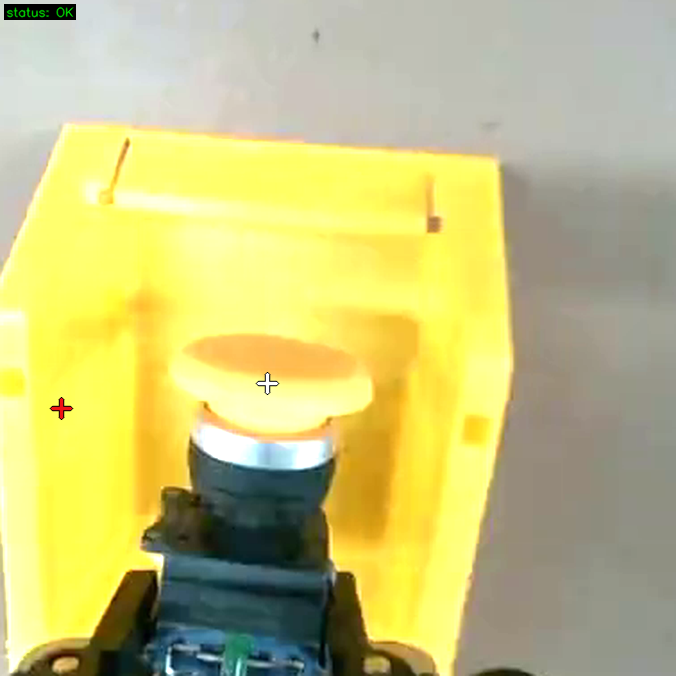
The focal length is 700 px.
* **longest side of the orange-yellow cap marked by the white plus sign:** 4 cm
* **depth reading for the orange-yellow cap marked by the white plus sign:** 12 cm
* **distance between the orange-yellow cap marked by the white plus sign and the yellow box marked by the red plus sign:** 7 cm
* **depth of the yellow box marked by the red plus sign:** 17 cm
